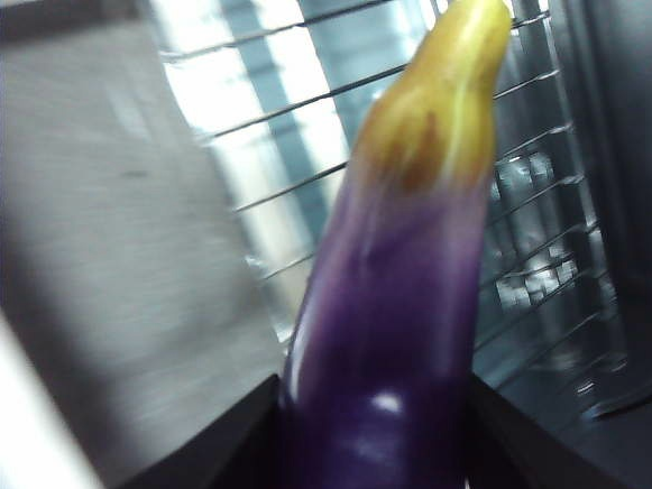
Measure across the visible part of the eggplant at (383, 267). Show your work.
Real size ≈ 3.0 cm
Edges: (315, 261), (477, 276)
Apparent size = √((477 − 315)² + (276 − 261)²) = 163 px
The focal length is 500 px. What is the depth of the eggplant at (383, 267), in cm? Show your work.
Depth = focal length × real size ÷ apparent size = 500 × 3.0 ÷ 163 = 9.2 cm
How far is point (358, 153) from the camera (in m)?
0.09
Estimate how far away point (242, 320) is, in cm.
24.3
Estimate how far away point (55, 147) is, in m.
0.20
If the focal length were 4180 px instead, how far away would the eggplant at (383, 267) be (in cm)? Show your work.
Depth = focal length × real size ÷ apparent size = 4180 × 3.0 ÷ 163 = 76.9 cm
